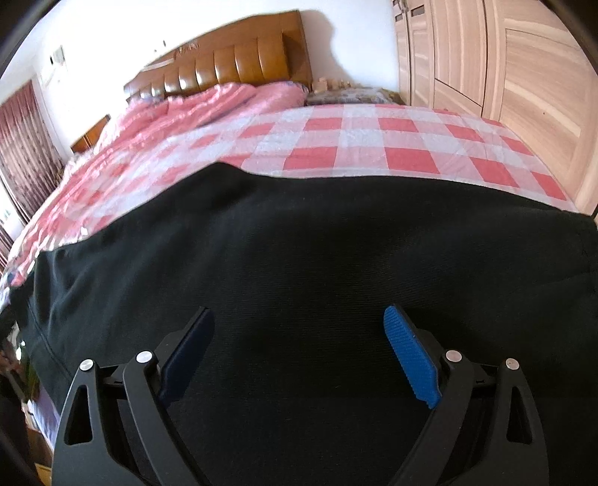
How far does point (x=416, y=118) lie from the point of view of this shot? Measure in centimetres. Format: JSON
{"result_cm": 30.1}
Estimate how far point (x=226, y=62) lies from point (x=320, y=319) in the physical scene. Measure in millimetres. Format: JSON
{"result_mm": 1787}
